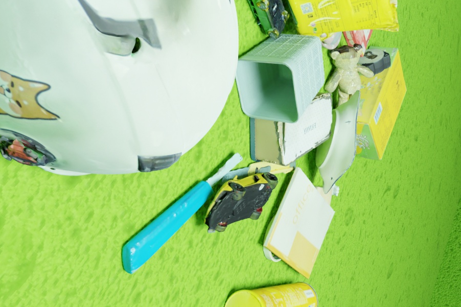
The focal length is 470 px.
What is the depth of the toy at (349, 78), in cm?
91.1
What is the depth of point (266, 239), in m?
0.803
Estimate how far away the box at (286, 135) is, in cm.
73.8
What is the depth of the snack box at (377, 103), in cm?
105.7
